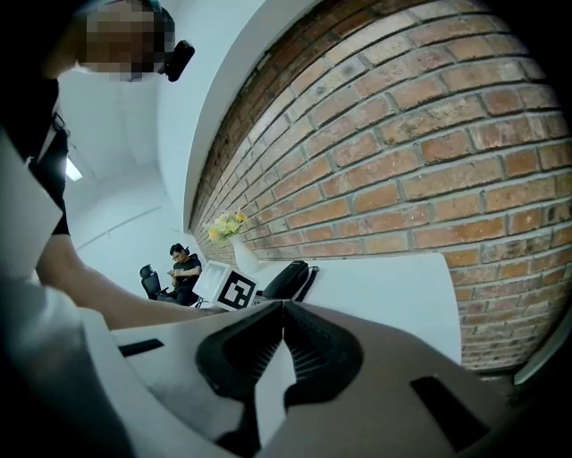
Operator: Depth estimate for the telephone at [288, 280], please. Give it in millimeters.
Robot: 315 millimeters.
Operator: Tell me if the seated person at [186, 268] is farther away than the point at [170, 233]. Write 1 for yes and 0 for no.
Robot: 0
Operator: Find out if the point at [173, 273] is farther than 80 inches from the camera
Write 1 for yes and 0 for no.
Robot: 0
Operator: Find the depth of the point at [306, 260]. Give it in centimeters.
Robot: 49.8 centimeters.
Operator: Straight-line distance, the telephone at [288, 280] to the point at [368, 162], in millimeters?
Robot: 326 millimeters.
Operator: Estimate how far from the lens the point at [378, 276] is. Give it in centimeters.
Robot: 25.7 centimeters.
